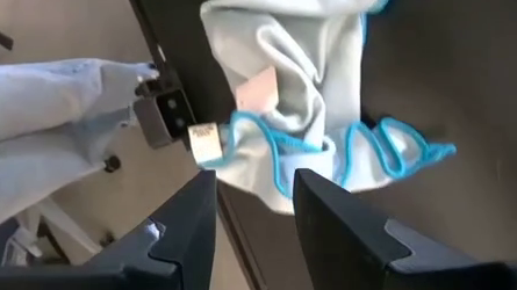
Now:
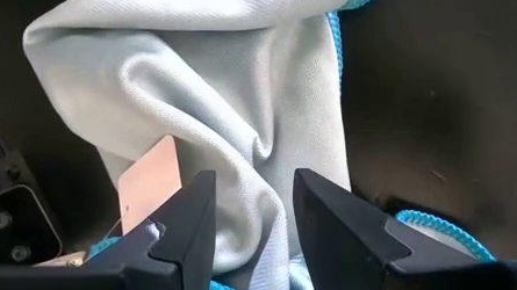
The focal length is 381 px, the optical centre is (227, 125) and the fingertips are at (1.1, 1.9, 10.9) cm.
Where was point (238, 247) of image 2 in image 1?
[300, 122]
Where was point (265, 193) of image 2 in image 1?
[317, 98]
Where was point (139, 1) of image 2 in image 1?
[268, 0]
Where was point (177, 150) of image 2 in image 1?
[276, 74]
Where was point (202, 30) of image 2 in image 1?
[300, 16]
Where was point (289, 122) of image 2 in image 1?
[333, 66]
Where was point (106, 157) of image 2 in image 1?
[230, 75]
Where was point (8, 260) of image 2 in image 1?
[175, 124]
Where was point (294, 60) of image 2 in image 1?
[340, 35]
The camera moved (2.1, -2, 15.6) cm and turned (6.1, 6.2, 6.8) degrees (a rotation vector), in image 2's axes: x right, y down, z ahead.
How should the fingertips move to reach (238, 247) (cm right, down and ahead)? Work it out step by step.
In image 1: (300, 122)
Lens distortion: small
Without the rotation = (300, 122) rotated by (-6.1, -6.2, -6.8) degrees = (260, 156)
Disparity in y = 156 - 247 = -91 px
Pixels from centre = 156 - 125 = 31 px
Depth = (focal length × move down - pixels from centre × move ahead) / disparity = (381 × (-2) - 31 × 15.6) / (-91) = (-762 - 483.6) / (-91) = -1245.6 / (-91) = 13.7 cm
Right of the camera = (x - centre x) × depth / focal length = (238 - 227) × 13.7 / 381 = 0.4 cm
Down from the camera = (y - centre y) × depth / focal length = (247 - 125) × 13.7 / 381 = 4.4 cm
Offset = (right, down, depth) - fingertips = (0.4, 4.4, 13.7) - (1.1, 1.9, 10.9) = (-0.7, 2.5, 2.8) cm
Between the fingers? no
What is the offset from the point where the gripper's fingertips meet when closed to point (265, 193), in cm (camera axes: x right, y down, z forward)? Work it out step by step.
In image 1: (317, 98)
Lens distortion: small
Without the rotation = (317, 98) rotated by (-6.1, -6.2, -6.8) degrees = (273, 131)
Disparity in y = 131 - 193 = -62 px
Pixels from centre = 131 - 125 = 6 px
Depth = (focal length × move down - pixels from centre × move ahead) / disparity = (381 × (-2) - 6 × 15.6) / (-62) = (-762 - 93.6) / (-62) = -855.6 / (-62) = 13.8 cm
Right of the camera = (x - centre x) × depth / focal length = (265 - 227) × 13.8 / 381 = 1.4 cm
Down from the camera = (y - centre y) × depth / focal length = (193 - 125) × 13.8 / 381 = 2.5 cm
Offset = (right, down, depth) - fingertips = (1.4, 2.5, 13.8) - (1.1, 1.9, 10.9) = (0.3, 0.6, 2.9) cm
Between the fingers? no
